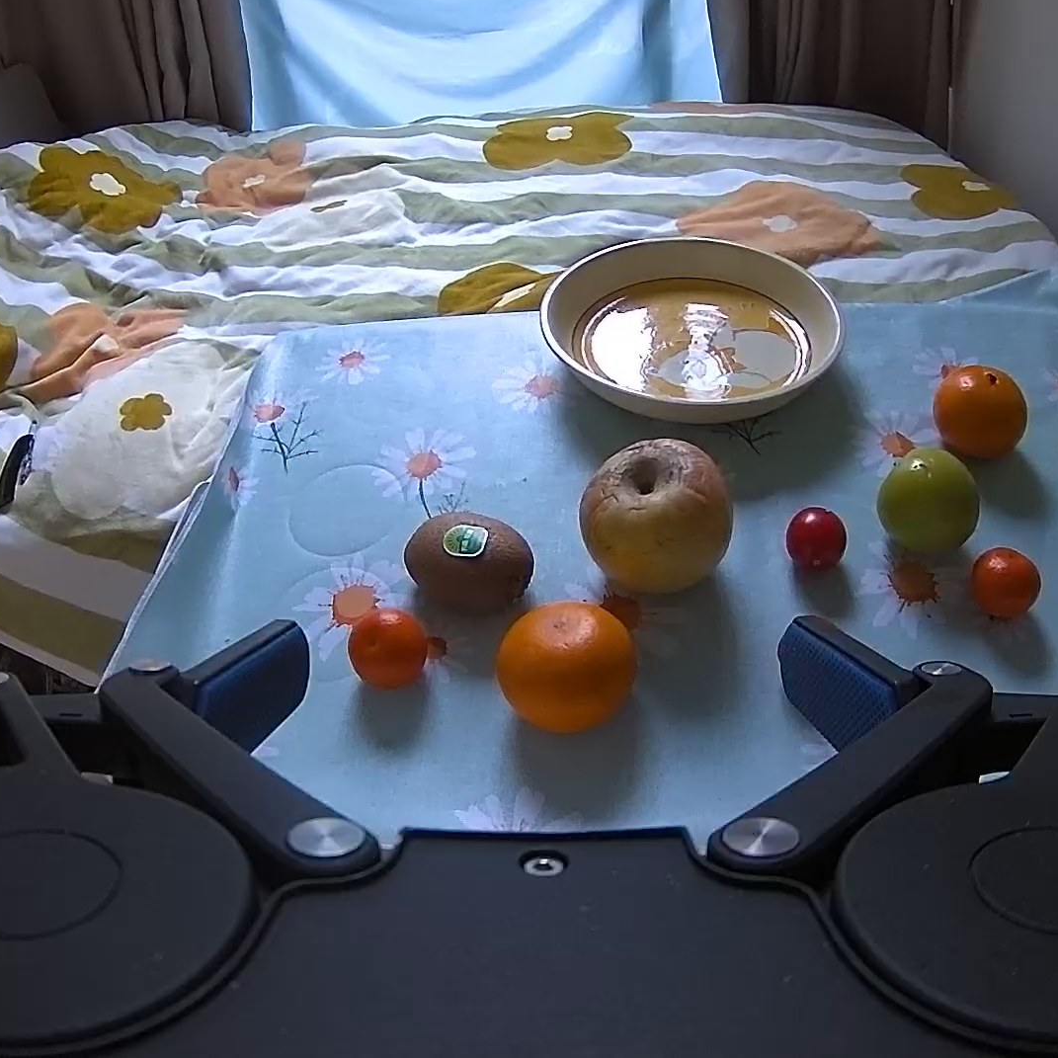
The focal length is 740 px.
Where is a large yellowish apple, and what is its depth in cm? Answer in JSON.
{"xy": [656, 507], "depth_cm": 31.9}
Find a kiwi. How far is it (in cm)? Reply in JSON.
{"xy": [464, 560], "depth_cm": 33.9}
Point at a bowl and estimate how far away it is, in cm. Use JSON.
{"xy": [673, 328], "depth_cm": 50.4}
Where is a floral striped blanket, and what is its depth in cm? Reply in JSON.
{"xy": [102, 288], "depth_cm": 102.1}
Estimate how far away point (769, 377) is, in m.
0.459
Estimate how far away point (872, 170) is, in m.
1.132
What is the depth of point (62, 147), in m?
1.123
